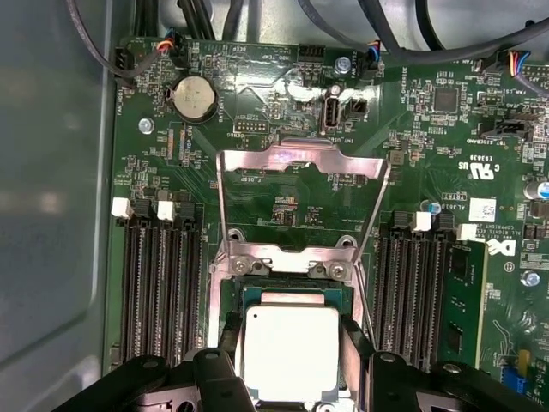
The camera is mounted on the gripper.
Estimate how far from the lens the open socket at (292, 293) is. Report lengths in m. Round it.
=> It's about 0.16 m away.
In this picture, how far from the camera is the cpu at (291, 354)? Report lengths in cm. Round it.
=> The depth is 15 cm.
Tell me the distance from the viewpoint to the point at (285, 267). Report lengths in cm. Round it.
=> I'd estimate 17 cm.
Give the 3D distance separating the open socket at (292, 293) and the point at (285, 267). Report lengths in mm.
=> Close to 15 mm.
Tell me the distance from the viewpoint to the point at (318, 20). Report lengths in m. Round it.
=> About 0.12 m from the camera.
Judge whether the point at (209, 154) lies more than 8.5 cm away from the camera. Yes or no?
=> yes
